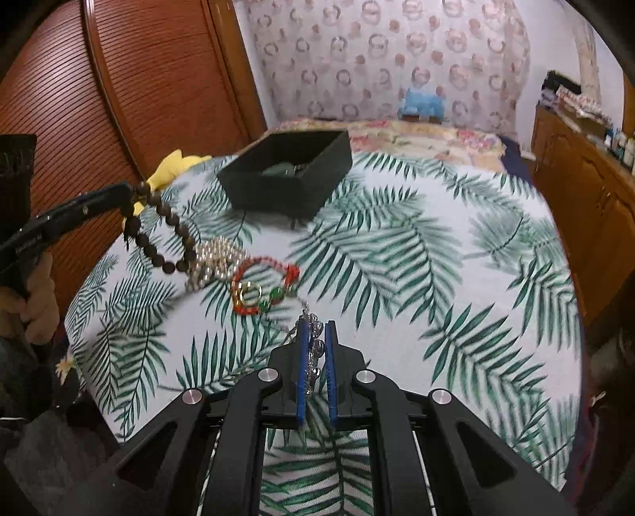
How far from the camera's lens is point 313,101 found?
6.068 feet

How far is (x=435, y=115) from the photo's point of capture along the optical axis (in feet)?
4.705

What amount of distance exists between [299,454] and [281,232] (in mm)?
209

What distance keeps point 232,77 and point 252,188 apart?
135.7cm

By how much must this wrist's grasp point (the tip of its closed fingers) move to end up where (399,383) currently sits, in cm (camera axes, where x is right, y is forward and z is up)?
(5.3, 1.1, -3.9)

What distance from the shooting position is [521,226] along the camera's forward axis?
7.65 inches

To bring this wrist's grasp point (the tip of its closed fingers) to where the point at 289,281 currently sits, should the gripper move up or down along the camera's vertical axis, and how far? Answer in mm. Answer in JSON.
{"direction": "up", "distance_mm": 25}

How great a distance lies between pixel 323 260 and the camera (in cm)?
22.1

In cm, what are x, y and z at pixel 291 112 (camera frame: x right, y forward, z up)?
(-23.5, 200.9, 149.4)

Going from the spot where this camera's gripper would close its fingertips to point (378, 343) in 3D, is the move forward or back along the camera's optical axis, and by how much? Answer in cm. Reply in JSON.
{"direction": "forward", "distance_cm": 3.3}

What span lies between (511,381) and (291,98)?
2.451 metres

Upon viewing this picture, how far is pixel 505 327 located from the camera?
0.463 feet

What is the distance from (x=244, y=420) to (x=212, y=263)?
0.643ft

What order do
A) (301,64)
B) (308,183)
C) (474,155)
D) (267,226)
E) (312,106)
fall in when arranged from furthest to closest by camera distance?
1. (312,106)
2. (301,64)
3. (474,155)
4. (267,226)
5. (308,183)

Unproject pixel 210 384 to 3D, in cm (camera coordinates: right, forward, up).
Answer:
(-8.3, 16.4, -9.1)

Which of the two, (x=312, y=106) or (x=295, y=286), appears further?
(x=312, y=106)

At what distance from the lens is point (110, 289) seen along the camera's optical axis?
0.890ft

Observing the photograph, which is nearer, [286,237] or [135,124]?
[286,237]

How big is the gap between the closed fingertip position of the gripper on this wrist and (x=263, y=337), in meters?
0.071

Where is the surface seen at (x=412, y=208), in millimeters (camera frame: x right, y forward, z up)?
(103, 242, 63)

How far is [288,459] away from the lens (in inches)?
4.76

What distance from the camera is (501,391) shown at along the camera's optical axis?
11.4cm

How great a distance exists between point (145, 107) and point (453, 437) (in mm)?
1249

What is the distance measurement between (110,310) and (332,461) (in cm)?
32.5

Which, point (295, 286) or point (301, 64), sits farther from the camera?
point (301, 64)

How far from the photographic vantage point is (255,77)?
5.864 ft

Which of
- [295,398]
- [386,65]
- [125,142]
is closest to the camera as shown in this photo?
[295,398]
